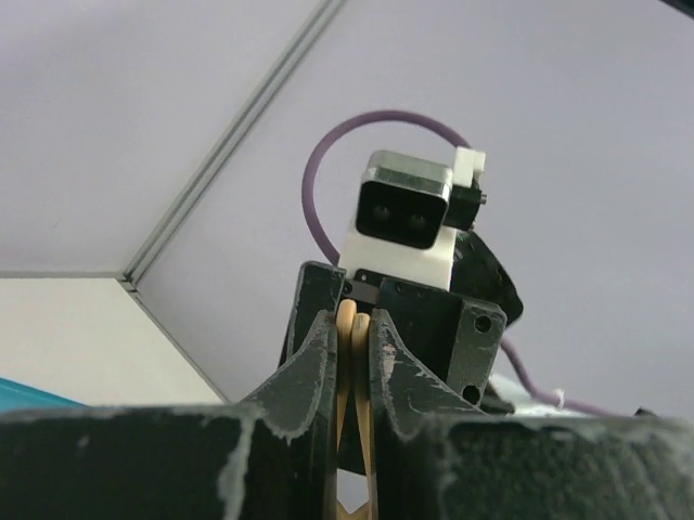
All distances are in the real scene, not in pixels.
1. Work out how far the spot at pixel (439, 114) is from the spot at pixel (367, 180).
23.8 in.
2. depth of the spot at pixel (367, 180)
8.6 in.
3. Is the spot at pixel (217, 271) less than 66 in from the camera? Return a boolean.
True
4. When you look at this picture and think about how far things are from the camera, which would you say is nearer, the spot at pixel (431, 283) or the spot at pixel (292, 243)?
The spot at pixel (431, 283).
